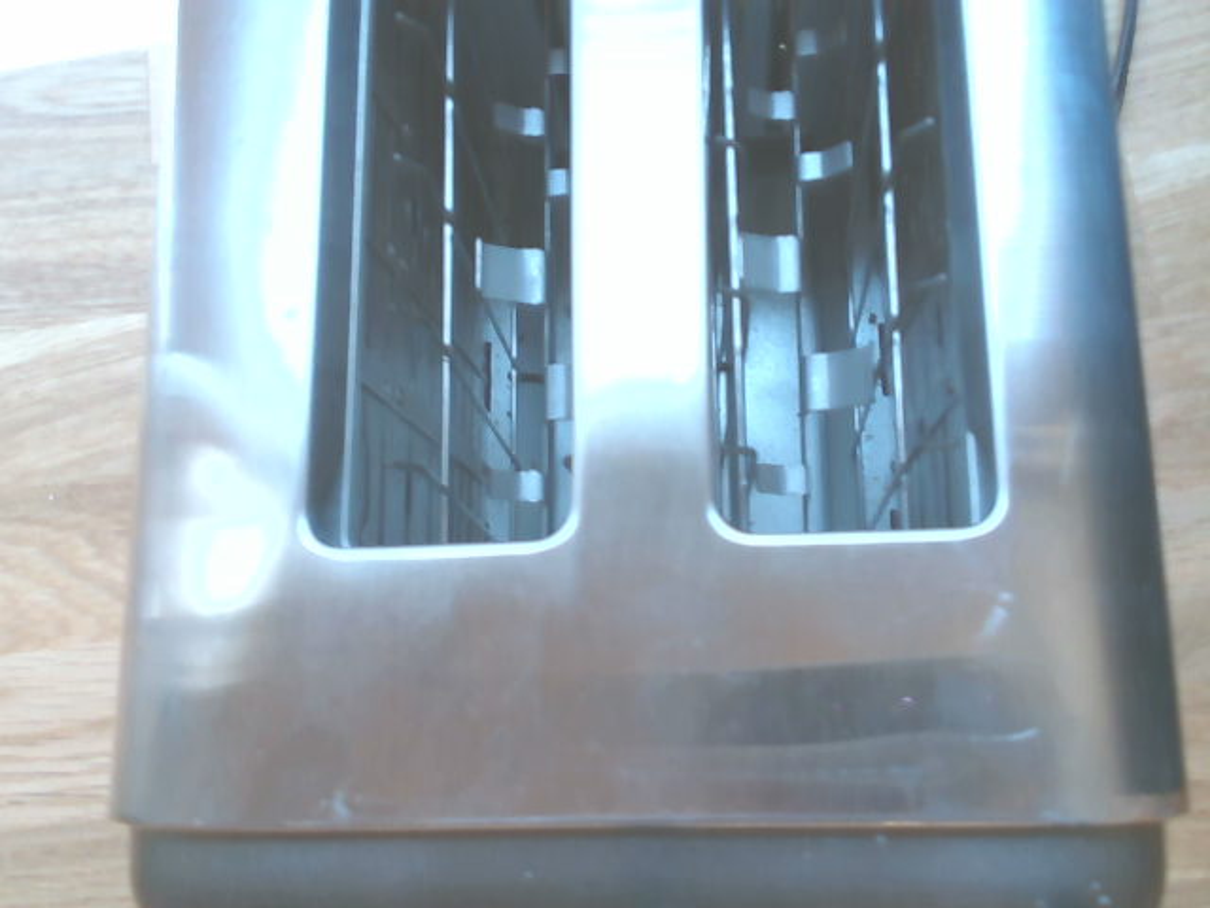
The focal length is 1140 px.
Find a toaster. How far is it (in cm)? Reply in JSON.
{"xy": [626, 661], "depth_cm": 14.8}
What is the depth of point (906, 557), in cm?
14.9
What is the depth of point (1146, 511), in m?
0.15
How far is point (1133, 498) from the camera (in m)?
0.15
